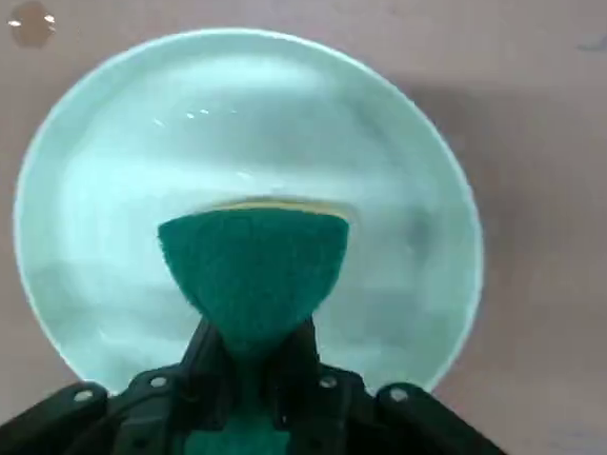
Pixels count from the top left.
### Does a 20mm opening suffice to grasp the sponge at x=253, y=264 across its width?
no

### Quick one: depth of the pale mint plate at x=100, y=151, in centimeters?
The camera is 16.2cm from the pale mint plate at x=100, y=151.

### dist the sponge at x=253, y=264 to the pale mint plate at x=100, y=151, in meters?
roughly 0.083m

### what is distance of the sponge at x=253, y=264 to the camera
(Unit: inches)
Approximately 5.0in.

